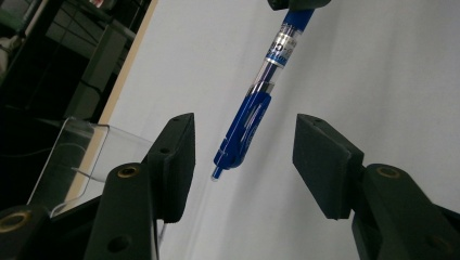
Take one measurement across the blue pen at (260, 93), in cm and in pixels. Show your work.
Physical span ≈ 1.2 cm
Endpoints: (250, 88), (270, 99)
Span in the image = √((270 - 250)² + (99 - 88)²) = 23 px
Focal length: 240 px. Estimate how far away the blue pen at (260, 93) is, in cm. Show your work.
Depth = focal length × physical span / span in the image = 240 × 1.2 / 23 = 12.5 cm
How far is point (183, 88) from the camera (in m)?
0.293
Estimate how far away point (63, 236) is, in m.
0.064
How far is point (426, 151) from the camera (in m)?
0.129
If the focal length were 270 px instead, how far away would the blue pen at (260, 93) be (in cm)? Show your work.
Depth = focal length × physical span / span in the image = 270 × 1.2 / 23 = 14.1 cm
